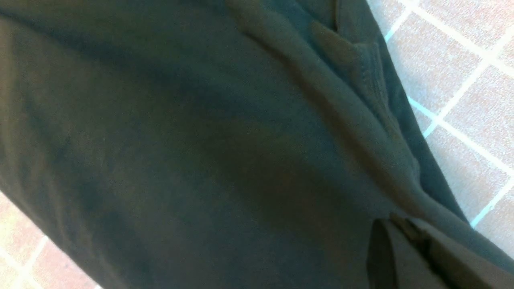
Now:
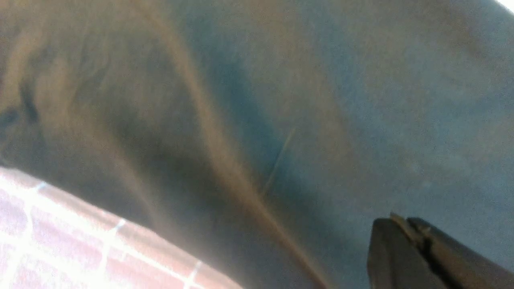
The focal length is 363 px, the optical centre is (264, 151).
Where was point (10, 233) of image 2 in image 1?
out of view
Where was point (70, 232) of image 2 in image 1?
out of view
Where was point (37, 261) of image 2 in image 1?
out of view
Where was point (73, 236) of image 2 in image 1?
out of view
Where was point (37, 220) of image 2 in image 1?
out of view
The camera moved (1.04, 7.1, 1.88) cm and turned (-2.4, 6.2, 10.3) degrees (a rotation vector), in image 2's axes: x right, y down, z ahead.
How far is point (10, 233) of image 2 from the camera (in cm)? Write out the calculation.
Match in image 1: out of view, so can't triangulate
Depth ≈ 20.8 cm
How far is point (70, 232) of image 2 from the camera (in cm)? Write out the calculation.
Match in image 1: out of view, so can't triangulate
Depth ≈ 20.5 cm
